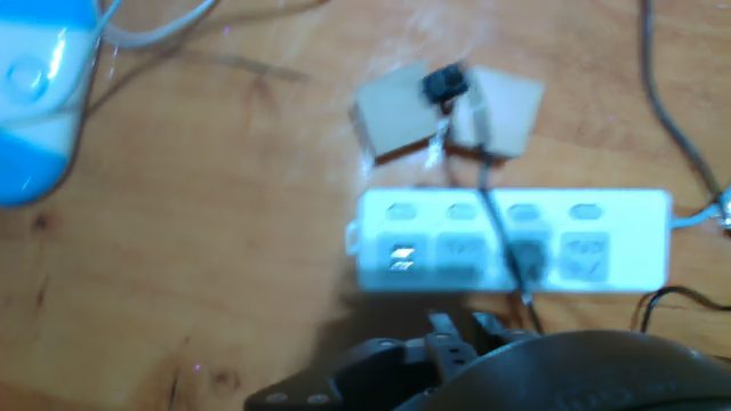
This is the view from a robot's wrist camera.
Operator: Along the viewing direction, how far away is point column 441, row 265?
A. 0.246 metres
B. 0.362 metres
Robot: B
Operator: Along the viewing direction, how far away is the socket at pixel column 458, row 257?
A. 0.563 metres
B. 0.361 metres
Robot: B
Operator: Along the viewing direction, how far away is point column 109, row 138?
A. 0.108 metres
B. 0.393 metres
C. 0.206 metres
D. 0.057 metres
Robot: B
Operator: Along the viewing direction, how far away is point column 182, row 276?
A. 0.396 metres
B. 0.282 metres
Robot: A
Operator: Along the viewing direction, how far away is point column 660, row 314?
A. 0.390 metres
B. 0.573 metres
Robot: A
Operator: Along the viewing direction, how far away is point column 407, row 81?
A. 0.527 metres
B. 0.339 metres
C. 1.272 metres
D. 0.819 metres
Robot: B
